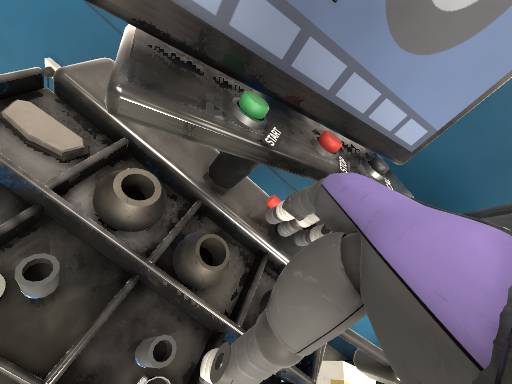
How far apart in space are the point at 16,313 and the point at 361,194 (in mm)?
356

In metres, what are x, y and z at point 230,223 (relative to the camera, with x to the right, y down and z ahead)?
(-0.042, 0.052, 0.387)

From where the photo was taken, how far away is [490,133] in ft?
1.833

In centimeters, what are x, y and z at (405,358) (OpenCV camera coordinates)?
(3.4, 3.8, 5.3)

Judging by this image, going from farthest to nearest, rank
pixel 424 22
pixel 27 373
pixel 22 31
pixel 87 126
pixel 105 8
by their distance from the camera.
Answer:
pixel 22 31 > pixel 87 126 > pixel 27 373 > pixel 424 22 > pixel 105 8

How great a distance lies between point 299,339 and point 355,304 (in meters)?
0.024

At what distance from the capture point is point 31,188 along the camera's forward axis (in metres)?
0.262

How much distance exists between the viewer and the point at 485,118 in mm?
545

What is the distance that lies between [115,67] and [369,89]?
0.203m

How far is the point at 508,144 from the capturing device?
55.9 centimetres

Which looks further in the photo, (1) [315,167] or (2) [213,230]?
(2) [213,230]

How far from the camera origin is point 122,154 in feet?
1.191

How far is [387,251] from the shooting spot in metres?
0.063

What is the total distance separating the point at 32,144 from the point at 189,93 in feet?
0.951

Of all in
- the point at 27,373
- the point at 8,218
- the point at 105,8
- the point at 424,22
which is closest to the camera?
the point at 105,8

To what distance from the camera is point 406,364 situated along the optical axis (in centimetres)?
5.3

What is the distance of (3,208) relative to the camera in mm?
282

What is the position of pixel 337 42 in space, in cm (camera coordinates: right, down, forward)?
(6.1, -11.2, 17.6)

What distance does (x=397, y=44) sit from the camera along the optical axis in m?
0.189

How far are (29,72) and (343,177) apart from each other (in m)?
0.426

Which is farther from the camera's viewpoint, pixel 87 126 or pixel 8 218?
pixel 87 126

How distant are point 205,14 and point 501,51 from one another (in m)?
0.275

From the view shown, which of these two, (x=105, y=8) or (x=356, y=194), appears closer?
(x=356, y=194)
